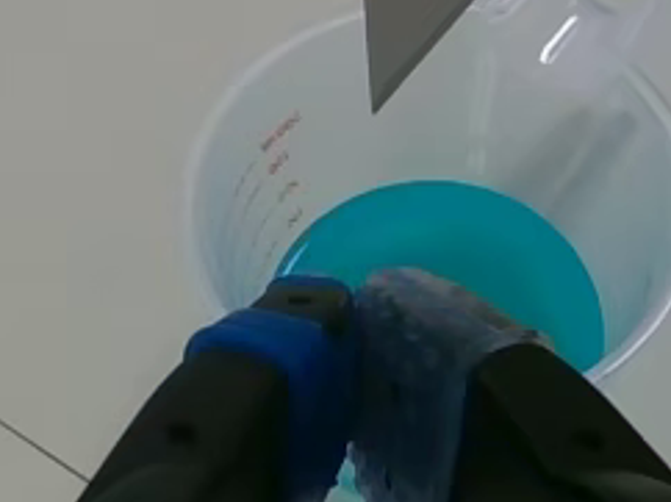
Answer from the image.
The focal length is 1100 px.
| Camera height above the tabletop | 26.3 centimetres |
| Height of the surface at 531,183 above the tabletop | 3.3 centimetres |
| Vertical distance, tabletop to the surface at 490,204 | 2.4 centimetres |
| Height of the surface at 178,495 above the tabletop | 19.0 centimetres |
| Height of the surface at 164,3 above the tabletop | 0.0 centimetres |
